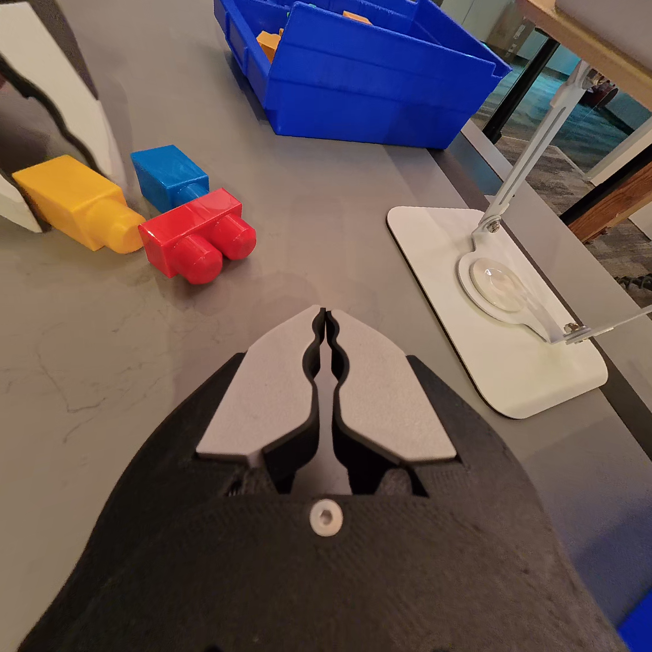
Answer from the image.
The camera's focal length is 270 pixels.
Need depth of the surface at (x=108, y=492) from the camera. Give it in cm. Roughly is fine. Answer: The camera is 12 centimetres from the surface at (x=108, y=492).
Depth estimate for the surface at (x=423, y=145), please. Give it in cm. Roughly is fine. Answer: Around 38 centimetres.
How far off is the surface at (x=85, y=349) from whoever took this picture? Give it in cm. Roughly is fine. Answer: Close to 14 centimetres.
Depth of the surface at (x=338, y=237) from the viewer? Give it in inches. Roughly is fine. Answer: 10 inches.
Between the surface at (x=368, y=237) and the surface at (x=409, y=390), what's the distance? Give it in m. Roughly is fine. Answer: approx 0.21 metres
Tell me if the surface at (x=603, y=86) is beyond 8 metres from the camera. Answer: no
